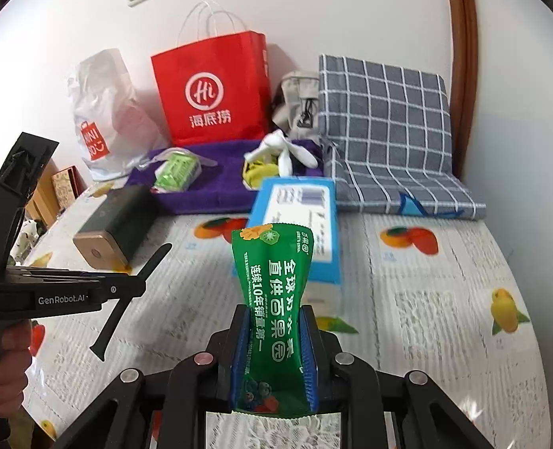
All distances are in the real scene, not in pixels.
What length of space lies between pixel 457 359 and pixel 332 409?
0.19m

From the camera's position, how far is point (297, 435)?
0.422 ft

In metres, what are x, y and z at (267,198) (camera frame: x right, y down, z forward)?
(-0.009, -0.028, 0.264)

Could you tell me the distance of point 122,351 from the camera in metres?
0.19

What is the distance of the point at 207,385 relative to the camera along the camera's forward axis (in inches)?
2.51

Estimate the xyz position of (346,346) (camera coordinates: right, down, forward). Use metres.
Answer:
(0.060, 0.103, 0.184)

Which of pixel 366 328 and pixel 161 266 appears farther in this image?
pixel 161 266

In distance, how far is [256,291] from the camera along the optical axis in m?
0.11

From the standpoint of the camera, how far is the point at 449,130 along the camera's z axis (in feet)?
1.20

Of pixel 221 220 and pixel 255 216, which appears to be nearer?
pixel 255 216

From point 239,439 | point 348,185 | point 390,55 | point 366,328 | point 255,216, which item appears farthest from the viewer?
point 390,55

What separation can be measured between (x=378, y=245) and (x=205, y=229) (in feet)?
0.74

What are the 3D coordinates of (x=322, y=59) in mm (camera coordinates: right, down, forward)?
(83, -304, 369)

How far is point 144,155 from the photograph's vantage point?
0.50 meters

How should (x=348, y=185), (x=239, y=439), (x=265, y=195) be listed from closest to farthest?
1. (x=239, y=439)
2. (x=265, y=195)
3. (x=348, y=185)

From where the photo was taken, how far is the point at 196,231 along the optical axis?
0.33 meters

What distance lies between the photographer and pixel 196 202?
0.34 metres

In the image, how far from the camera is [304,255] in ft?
0.38

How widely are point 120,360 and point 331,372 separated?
22.2 cm

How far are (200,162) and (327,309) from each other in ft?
1.26

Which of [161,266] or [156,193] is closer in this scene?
[161,266]

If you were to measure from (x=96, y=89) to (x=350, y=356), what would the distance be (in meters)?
0.61

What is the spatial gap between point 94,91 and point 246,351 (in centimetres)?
58.1
